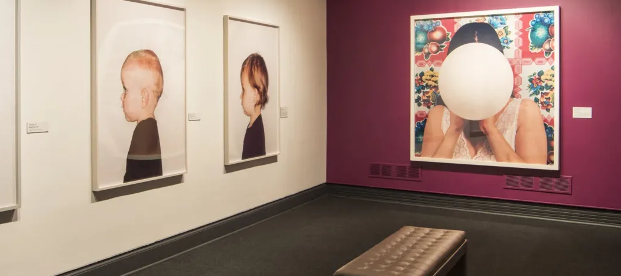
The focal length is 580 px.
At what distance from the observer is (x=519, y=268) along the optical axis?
475cm

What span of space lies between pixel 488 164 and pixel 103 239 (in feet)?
14.1

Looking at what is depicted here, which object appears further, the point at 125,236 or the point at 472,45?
the point at 472,45

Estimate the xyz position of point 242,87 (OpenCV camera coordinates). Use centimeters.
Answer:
(-70, -52, 594)

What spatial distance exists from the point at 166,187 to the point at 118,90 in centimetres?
100

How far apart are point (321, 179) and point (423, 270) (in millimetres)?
4501

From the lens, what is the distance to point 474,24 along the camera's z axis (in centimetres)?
669

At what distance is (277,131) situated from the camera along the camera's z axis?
6.58 metres

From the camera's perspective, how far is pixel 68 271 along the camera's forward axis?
4.06m

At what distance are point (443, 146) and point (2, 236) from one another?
192 inches

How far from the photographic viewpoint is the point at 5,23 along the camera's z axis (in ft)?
11.5

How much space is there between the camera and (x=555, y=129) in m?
6.41

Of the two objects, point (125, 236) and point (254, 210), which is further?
point (254, 210)

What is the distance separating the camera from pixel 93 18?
13.5 ft

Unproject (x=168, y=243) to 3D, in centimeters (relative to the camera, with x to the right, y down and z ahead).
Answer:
(-119, 88, 491)

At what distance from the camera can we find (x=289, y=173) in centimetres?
691

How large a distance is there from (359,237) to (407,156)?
189 centimetres

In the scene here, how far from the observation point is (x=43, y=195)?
3859 mm

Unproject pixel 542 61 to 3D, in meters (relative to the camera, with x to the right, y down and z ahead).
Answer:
(2.52, -0.84, 6.42)

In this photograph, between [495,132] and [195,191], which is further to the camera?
[495,132]

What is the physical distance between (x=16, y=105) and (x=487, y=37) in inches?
197
